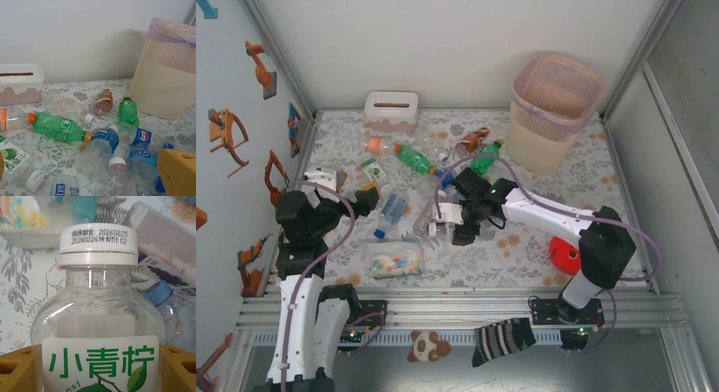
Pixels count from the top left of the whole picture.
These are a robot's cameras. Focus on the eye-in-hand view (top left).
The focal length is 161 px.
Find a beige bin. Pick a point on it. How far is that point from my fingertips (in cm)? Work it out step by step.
Where the fingertips would meet: pixel (80, 157), depth ≈ 9.3 cm
Beige bin: pixel (172, 69), depth ≈ 48.9 cm
Forward = object depth - fingertip depth = 48.9 - 9.3 = 39.6 cm
Right of the fingertips ≈ 29.2 cm
Down from the fingertips ≈ -12.2 cm
Distance = √(forward² + right² + down²) = √(39.6² + 29.2² + (-12.2)²) = 50.7 cm
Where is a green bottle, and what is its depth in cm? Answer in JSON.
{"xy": [60, 127], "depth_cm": 41.2}
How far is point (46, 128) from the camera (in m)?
0.423
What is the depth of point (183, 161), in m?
0.073
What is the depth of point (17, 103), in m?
0.524
